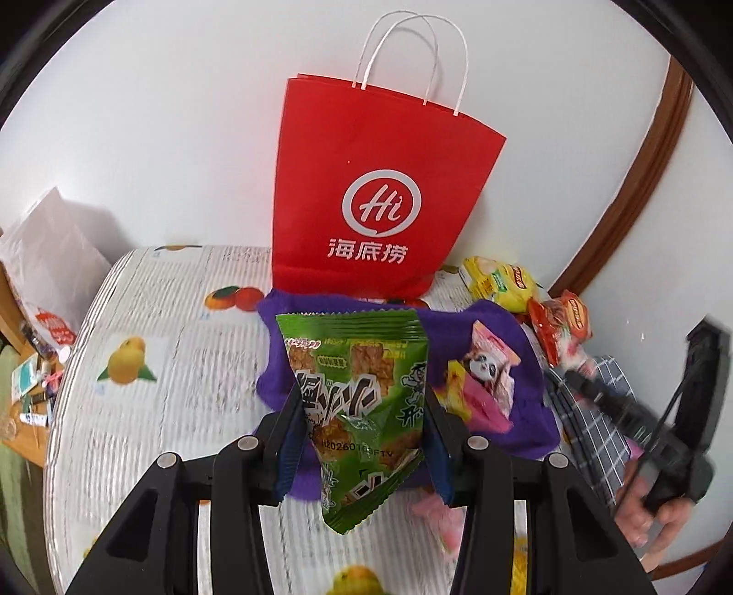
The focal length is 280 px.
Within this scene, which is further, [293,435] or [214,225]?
[214,225]

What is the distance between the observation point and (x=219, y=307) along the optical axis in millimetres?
333

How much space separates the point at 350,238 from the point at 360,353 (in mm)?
244

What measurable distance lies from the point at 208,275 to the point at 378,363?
0.37 metres

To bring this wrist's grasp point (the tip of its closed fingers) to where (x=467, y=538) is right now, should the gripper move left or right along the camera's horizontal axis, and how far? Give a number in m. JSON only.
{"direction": "right", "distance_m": 0.024}

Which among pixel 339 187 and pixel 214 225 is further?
pixel 214 225

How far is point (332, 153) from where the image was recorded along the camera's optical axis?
0.23 metres

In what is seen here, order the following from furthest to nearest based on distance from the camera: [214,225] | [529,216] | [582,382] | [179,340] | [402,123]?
[529,216] → [214,225] → [179,340] → [402,123] → [582,382]

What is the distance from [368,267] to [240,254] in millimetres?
210

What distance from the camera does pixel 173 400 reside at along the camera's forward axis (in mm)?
237

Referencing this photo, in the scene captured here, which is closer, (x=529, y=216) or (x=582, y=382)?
(x=582, y=382)

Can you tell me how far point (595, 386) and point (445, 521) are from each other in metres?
0.18

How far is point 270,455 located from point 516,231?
56.8 centimetres

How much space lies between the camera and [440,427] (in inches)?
3.27

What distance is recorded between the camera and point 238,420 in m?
0.25

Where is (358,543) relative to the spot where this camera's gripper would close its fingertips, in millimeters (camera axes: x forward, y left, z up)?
(63, 2, -170)

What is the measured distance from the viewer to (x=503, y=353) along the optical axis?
1.093 feet

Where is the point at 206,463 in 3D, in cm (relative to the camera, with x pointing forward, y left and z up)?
(7.0, 4.8, -4.6)

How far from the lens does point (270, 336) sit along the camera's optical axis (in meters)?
0.31

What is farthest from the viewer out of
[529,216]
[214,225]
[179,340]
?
[529,216]

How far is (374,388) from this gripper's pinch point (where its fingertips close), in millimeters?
45

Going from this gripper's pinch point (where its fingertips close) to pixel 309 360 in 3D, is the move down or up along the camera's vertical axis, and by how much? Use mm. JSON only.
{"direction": "up", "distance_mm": 20}

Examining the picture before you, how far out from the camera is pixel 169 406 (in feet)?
0.76

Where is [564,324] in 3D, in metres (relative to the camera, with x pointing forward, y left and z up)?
(0.405, -0.362, -0.012)

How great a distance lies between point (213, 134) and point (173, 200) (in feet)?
0.41

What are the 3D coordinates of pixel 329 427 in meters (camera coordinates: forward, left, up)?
(0.092, 0.011, -0.038)

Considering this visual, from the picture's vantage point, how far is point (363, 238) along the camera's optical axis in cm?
31.3
